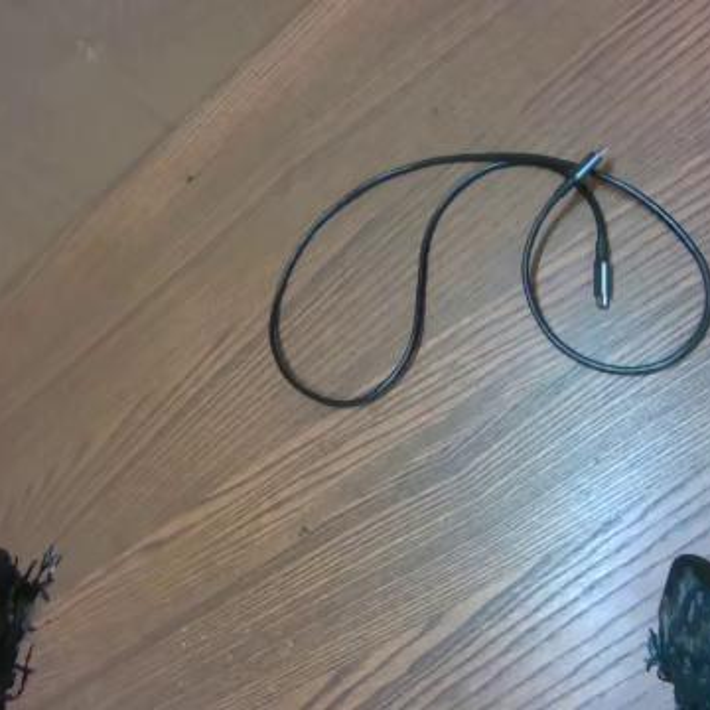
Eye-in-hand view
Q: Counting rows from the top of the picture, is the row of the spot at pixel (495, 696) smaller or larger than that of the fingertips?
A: larger
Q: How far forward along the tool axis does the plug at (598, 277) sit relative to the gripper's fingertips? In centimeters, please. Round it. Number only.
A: 33
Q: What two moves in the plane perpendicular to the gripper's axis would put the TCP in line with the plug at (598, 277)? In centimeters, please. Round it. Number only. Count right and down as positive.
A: [16, 6]
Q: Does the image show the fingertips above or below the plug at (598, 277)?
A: below
